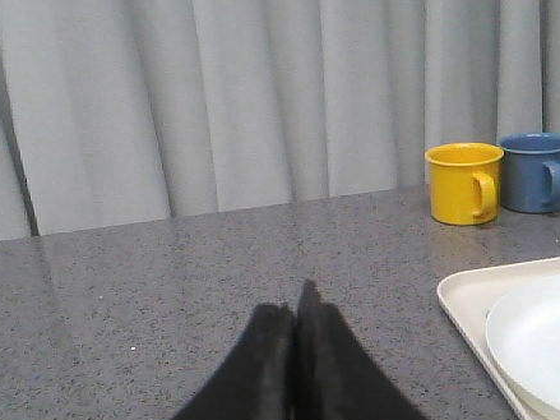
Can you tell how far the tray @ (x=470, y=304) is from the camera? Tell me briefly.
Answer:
Estimated at 49.1 cm.
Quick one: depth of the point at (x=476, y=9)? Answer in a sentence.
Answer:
It's roughly 72.4 cm from the lens.
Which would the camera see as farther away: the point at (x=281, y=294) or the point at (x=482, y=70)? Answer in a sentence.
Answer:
The point at (x=482, y=70) is further.
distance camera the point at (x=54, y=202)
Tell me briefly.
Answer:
Estimated at 73.6 cm.
